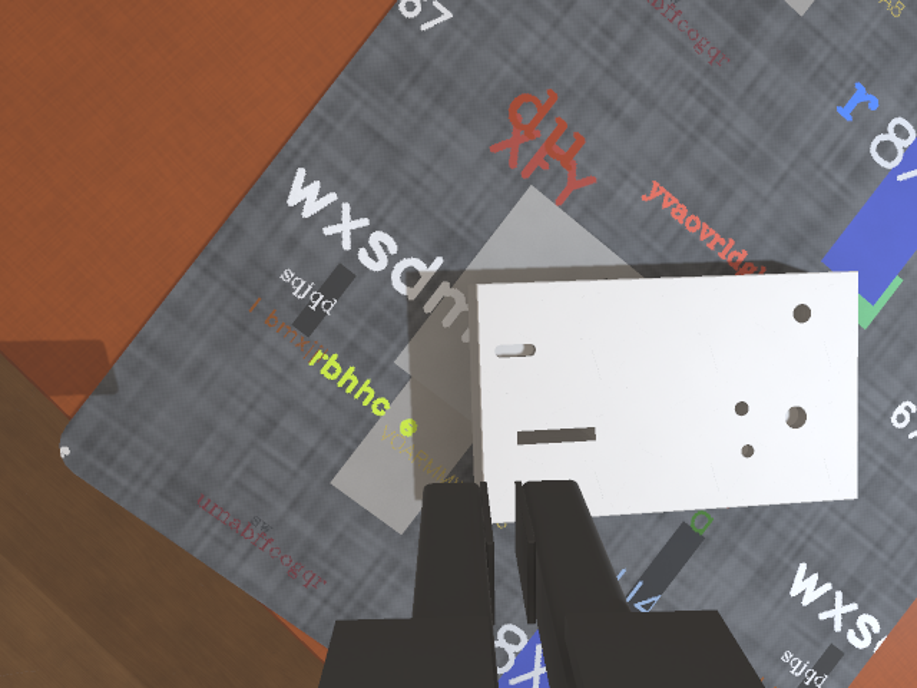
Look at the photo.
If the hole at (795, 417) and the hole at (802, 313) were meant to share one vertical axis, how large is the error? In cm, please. 5 cm
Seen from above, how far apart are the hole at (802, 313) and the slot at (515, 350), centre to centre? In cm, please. 13 cm
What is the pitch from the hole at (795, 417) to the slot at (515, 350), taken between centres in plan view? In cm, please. 13 cm
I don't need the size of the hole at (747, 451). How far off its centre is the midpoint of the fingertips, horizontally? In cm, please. 13 cm
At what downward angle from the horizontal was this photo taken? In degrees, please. 83°
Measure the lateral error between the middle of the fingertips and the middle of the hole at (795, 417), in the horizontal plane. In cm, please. 15 cm
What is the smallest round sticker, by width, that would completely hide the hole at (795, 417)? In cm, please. 1 cm
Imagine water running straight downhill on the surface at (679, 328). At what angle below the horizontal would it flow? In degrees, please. 0°
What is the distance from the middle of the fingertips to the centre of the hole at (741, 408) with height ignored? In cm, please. 12 cm
